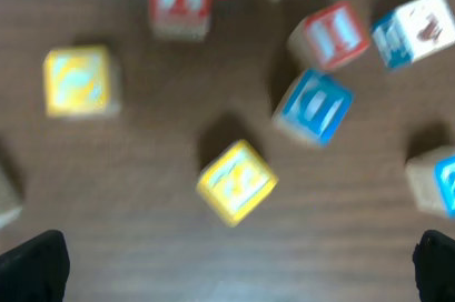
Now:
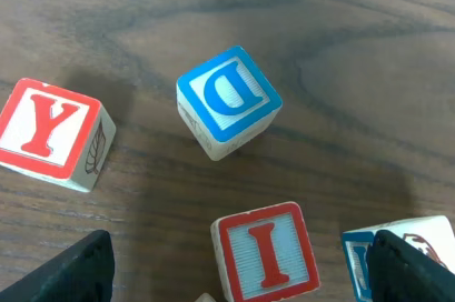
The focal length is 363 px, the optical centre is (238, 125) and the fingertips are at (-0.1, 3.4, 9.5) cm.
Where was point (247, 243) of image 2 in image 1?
[321, 31]
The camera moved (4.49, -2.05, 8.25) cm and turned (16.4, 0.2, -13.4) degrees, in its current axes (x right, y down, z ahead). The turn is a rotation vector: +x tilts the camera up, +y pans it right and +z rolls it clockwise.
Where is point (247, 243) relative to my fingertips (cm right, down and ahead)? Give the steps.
Match in image 1: (321, 31)
Lens distortion: small
Without the rotation = (321, 31) rotated by (-16.4, -0.2, 13.4) degrees = (325, 157)
Parallax in y = 157 − 243 = -86 px
Pixels from centre = 157 − 125 = 32 px
Depth = (focal length × move down − pixels from centre × move ahead) / parallax = (363 × (-2.05) − 32 × 8.25) / (-86) = (-744.15 − 264) / (-86) = -1008.15 / (-86) = 11.7 cm
Right of the camera = (x − centre x) × depth / focal length = (247 − 238) × 11.7 / 363 = 0.3 cm
Down from the camera = (y − centre y) × depth / focal length = (243 − 125) × 11.7 / 363 = 3.8 cm
From the fingertips = (right, down, depth) − fingertips = (0.3, 3.8, 11.7) − (-0.1, 3.4, 9.5) = (0.4, 0.4, 2.2) cm
If I closed now, would that point be between the fingertips? no
